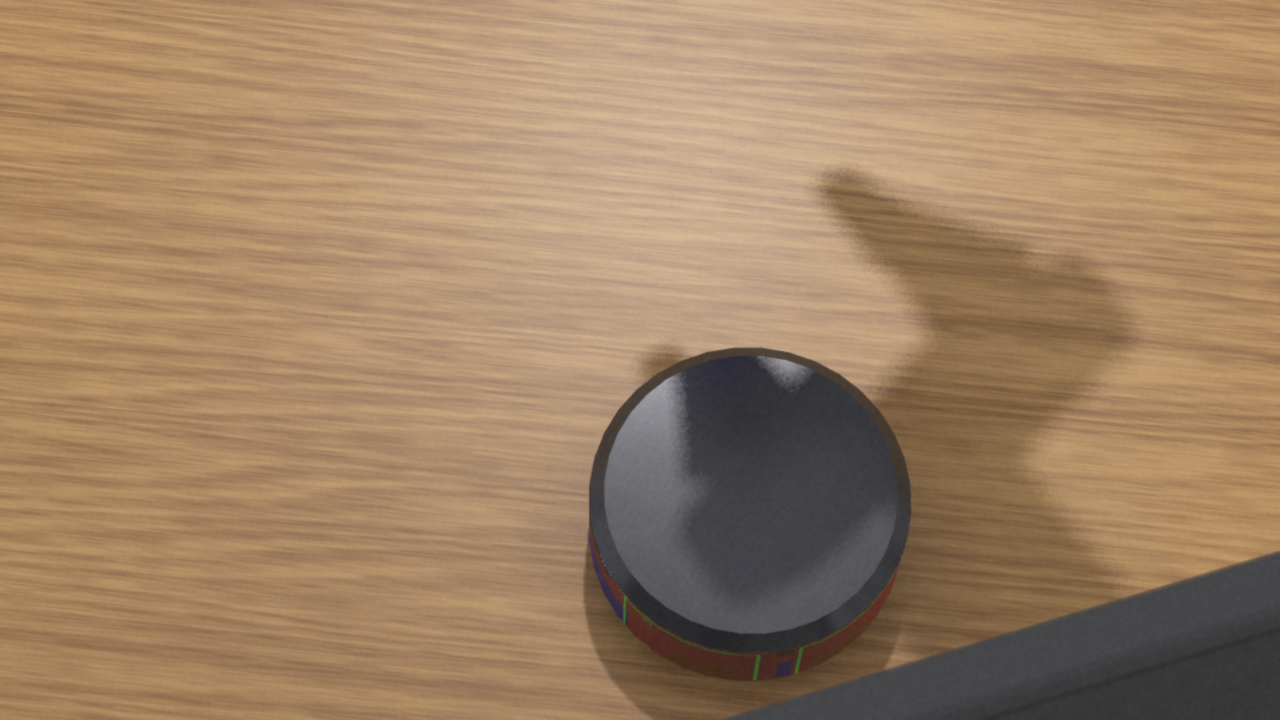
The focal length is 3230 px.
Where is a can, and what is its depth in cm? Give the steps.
Position in the image: (748, 513)
Endpoints: (750, 348), (750, 680)
Size in pixels = 680 - 348 = 332 px
Actual size ≈ 8.8 cm
Depth = focal length · actual size / size in pixels = 3230 · 8.8 / 332 = 85.6 cm
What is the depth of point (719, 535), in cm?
84.2
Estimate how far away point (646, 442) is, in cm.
85.1
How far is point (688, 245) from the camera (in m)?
0.909
